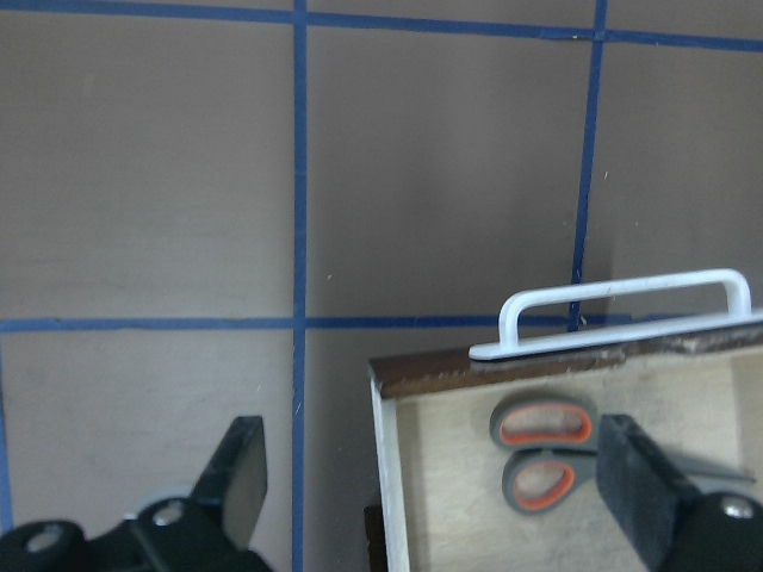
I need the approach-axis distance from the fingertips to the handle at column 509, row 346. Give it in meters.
approx. 0.172m
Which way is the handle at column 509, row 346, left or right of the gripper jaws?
right
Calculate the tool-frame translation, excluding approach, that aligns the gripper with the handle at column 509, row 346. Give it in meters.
0.055m to the right, 0.034m down
